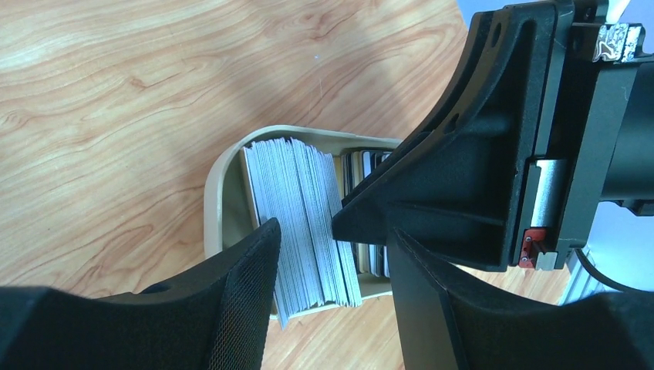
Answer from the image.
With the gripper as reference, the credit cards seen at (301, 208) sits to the left.
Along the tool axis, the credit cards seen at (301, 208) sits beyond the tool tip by 1.6 centimeters.
